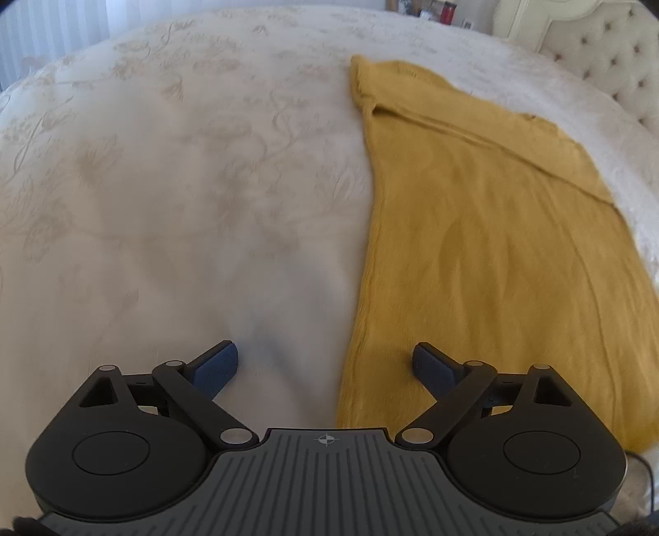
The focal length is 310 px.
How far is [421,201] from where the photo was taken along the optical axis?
0.643 ft

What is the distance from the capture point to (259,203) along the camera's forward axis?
180mm

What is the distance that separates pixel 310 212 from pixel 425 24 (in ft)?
2.624

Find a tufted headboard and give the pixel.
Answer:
(618,53)

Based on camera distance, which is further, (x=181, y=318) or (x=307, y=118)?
(x=307, y=118)

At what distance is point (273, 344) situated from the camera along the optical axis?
138 millimetres

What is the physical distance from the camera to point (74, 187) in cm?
16.8

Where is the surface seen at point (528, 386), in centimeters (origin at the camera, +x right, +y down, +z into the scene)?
(6.2, 3.4, 7.4)

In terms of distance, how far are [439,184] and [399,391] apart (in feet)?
0.501

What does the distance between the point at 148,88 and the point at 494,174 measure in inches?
14.29

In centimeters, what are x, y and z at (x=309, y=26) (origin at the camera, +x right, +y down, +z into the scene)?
(-2.9, -45.2, 42.1)

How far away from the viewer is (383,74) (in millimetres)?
310

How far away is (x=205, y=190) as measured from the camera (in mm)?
180

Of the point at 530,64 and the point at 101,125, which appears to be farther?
the point at 530,64

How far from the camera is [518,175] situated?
0.823 feet

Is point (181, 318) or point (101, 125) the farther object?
point (101, 125)

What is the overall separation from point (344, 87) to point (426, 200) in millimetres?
189

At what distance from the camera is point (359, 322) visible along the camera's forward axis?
5.73 inches
